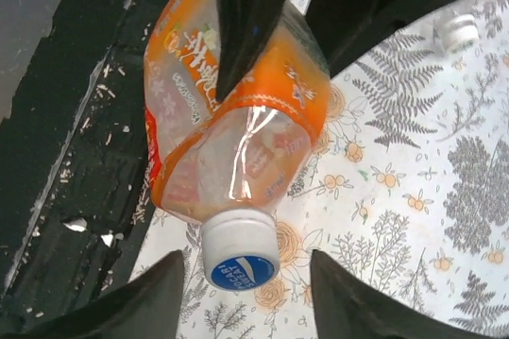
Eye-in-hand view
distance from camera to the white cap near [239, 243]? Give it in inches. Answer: 5.3 in
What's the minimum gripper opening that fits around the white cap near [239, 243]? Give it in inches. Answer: 1.1 in
